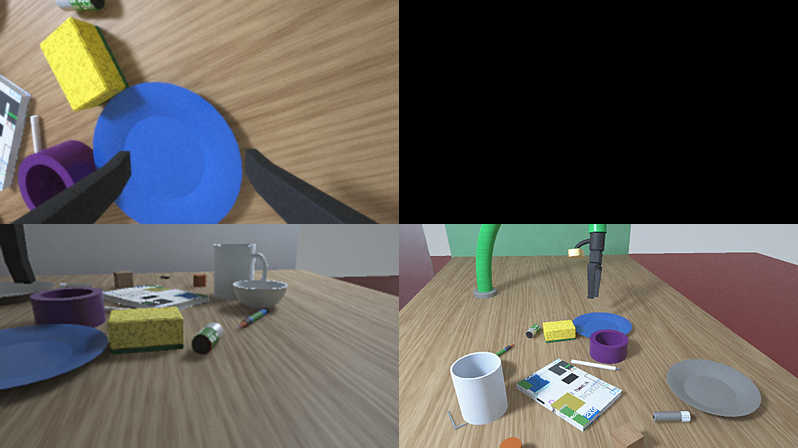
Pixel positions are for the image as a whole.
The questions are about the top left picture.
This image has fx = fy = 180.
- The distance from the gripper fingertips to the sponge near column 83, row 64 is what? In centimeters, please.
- 15.4 centimeters
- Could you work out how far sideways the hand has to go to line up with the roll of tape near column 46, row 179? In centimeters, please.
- 21.2 centimeters to the left
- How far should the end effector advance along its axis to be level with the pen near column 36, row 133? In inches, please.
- 5.8 inches
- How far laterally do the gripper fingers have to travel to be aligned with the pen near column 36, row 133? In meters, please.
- 0.236 meters to the left
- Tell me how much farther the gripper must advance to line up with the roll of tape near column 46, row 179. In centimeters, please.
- 12.6 centimeters
